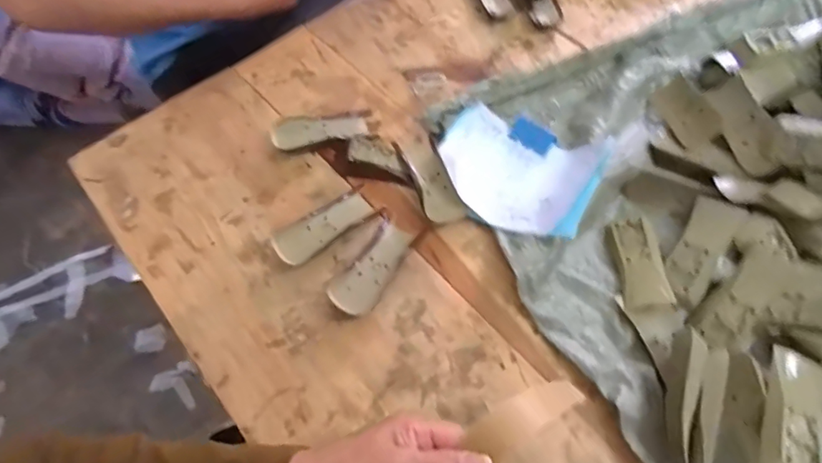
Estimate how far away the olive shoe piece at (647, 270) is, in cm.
47.6
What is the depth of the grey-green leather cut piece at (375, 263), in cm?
49.0
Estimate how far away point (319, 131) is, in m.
0.566
